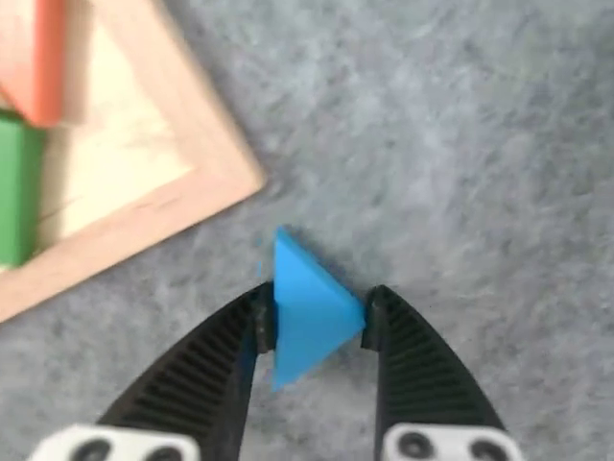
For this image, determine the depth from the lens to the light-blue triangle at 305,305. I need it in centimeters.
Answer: ~11.0 centimeters.
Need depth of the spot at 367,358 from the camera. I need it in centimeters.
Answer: ~13.0 centimeters.
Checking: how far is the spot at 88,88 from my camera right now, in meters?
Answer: ~0.094 meters.
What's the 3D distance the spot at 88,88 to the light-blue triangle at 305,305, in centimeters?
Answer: ~7.0 centimeters.
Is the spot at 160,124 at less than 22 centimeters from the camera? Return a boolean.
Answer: True
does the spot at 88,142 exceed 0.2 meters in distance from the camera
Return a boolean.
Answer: False
